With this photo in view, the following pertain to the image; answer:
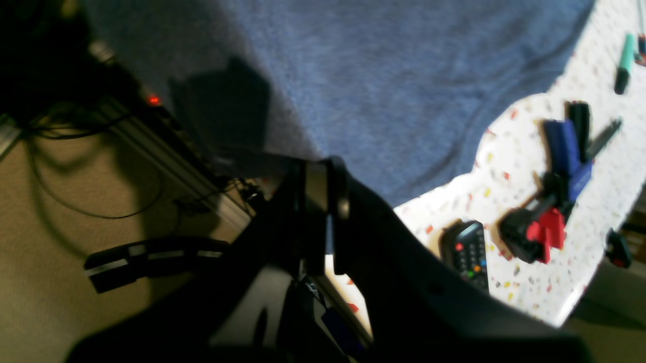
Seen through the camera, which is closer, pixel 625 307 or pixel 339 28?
pixel 339 28

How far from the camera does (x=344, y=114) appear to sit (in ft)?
0.54

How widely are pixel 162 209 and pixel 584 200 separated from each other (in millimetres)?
945

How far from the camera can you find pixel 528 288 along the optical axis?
0.39m

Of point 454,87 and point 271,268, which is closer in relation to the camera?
point 271,268

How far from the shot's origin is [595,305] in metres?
1.37

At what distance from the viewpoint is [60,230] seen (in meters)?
0.70

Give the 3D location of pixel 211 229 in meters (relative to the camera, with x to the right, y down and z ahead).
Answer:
(-0.358, 0.150, 0.881)

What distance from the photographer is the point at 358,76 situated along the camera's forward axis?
0.17 meters

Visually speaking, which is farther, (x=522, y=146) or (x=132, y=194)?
(x=132, y=194)

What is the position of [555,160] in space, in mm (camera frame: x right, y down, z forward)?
(272, -26, 321)

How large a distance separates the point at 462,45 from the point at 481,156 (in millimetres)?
107

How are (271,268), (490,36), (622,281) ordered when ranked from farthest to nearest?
(622,281) → (490,36) → (271,268)

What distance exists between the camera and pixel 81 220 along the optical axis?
0.72 m

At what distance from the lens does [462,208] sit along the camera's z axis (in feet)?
0.90

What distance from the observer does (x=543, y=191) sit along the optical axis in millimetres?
336

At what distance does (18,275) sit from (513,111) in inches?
42.51

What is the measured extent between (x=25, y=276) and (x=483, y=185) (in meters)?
1.03

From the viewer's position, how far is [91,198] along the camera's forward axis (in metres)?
0.72

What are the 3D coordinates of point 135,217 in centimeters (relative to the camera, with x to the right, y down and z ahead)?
(-53.2, 9.9, 77.9)

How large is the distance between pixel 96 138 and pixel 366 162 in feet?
2.63

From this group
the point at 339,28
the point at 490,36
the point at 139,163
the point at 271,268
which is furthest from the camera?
the point at 139,163

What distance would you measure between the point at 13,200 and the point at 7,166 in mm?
83
